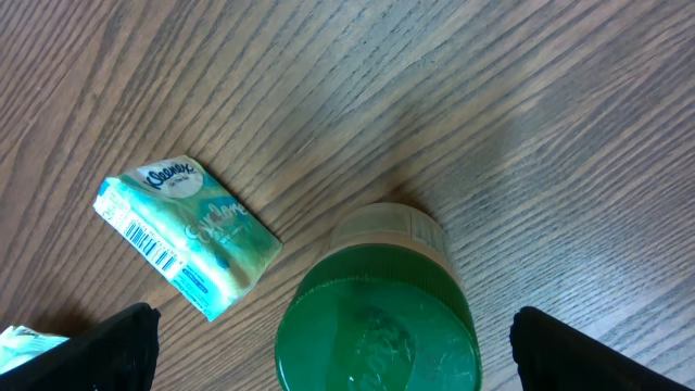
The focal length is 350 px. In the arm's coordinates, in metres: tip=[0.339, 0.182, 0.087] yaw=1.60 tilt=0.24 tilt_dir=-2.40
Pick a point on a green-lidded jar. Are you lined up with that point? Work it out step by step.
Green-lidded jar: at (377, 331)
Going straight down, the gripper lands at: (348, 304)
Offset right in the image ≈ 0.009 m
Offset up in the image ≈ -0.008 m
Image right, in the arm's axes = (cos(yaw), sin(yaw)) = (cos(1.60), sin(1.60)) = (-0.029, 1.000)
Image up, in the arm's axes = (-sin(yaw), cos(yaw)) = (-1.000, -0.029)
Move = offset right · image right + offset up · image up = 0.009 · (-0.029, 1.000) + (-0.008) · (-1.000, -0.029) = (0.008, 0.009) m
Goal = tip + move = (0.339, 0.182) + (0.008, 0.009) = (0.347, 0.191) m
Length of the move = √(0.008² + 0.009²) = 0.012 m
Lined up (within 0.02 m)? 0.012 < 0.02, so yes
